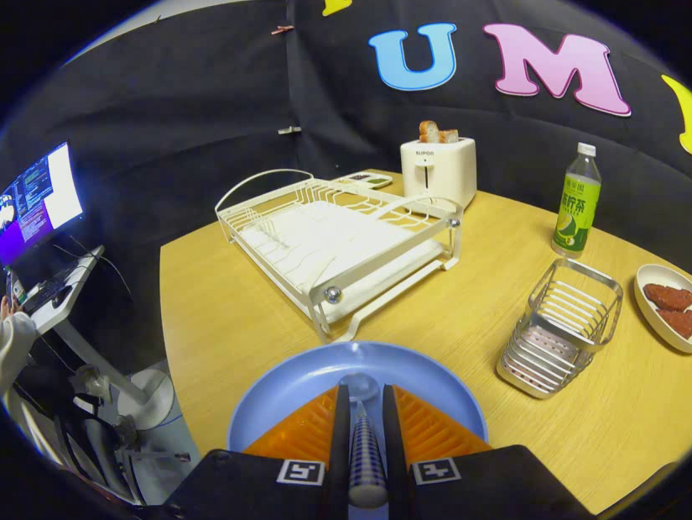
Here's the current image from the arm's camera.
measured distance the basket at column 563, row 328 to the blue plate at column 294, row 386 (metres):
0.220
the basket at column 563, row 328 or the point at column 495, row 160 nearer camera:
basket at column 563, row 328
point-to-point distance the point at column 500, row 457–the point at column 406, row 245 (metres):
0.274
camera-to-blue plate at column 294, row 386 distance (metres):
0.213
